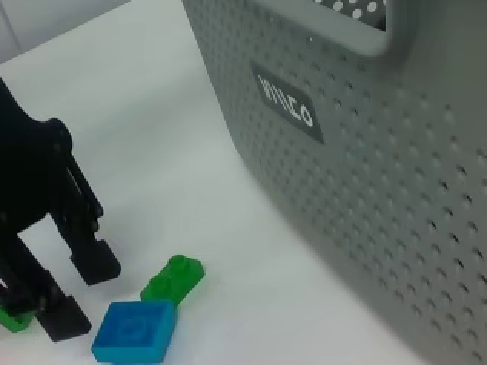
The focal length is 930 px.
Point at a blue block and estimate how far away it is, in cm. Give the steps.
Position in the image: (135, 330)
Edge pixels: (99, 332), (172, 332)
Size in the image = 172 - 99 = 73 px
Physical size ≈ 3.4 cm
Depth = focal length * physical size / size in the image = 930 * 3.4 / 73 = 43.3 cm
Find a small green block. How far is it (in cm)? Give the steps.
Position in the image: (183, 272)
Edge pixels: (158, 300), (193, 259)
Size in the image = sqrt((193 - 158)^2 + (300 - 259)^2) = 54 px
Physical size ≈ 2.8 cm
Depth = focal length * physical size / size in the image = 930 * 2.8 / 54 = 48.2 cm
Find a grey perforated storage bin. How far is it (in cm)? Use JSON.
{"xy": [420, 143], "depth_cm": 27.6}
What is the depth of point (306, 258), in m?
0.444
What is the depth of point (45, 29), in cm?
82.6
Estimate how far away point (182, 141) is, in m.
0.577
